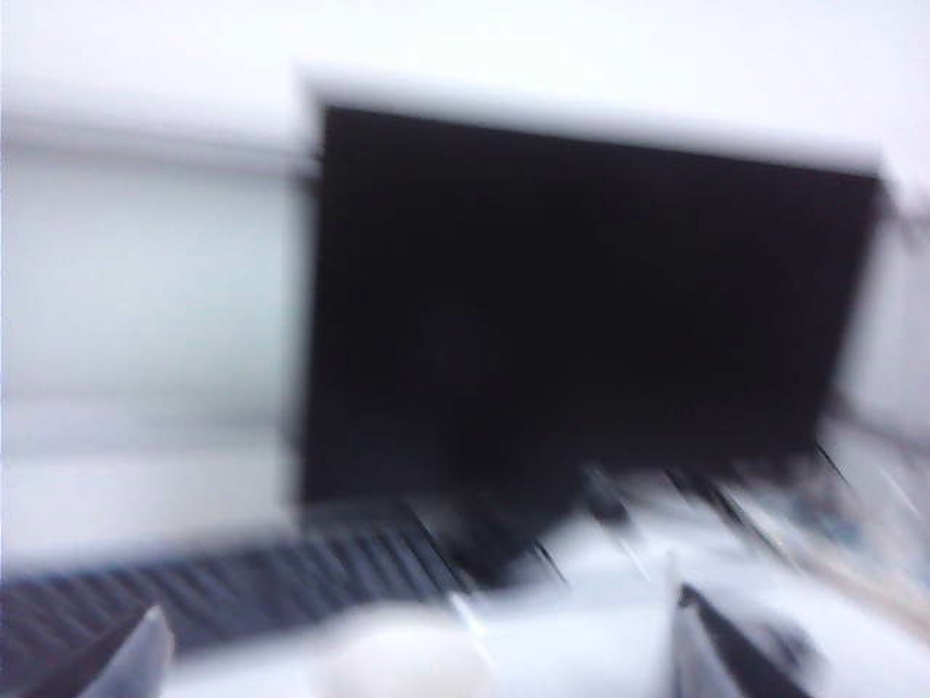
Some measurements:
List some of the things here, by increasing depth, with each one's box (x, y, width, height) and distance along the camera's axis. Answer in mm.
- white round object: [320, 603, 173, 95]; 333 mm
- black keyboard: [0, 525, 468, 167]; 482 mm
- black computer monitor: [301, 106, 578, 394]; 499 mm

